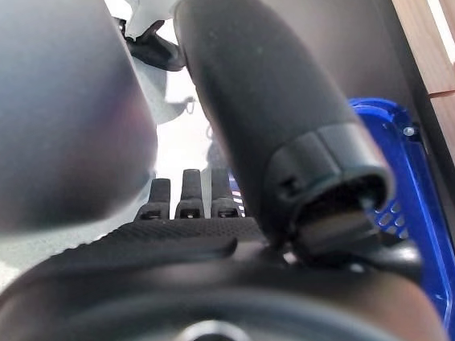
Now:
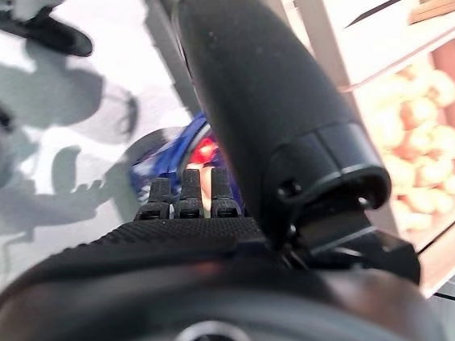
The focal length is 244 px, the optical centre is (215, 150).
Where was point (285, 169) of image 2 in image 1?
on the gripper
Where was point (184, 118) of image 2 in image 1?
hidden
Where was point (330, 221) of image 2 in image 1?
on the gripper
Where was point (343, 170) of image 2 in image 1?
on the gripper
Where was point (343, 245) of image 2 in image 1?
on the gripper
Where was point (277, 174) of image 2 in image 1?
on the gripper
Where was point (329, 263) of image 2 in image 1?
on the gripper
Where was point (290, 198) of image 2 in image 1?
on the gripper
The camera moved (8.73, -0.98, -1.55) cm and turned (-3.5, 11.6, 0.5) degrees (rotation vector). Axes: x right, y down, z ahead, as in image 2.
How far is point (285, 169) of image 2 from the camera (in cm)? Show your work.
In image 1: it moves with the camera, so can't triangulate
Depth by eye ≈ 5.5 cm
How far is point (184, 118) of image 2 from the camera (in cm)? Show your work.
In image 1: hidden, so can't triangulate
Depth by eye ≈ 65.8 cm
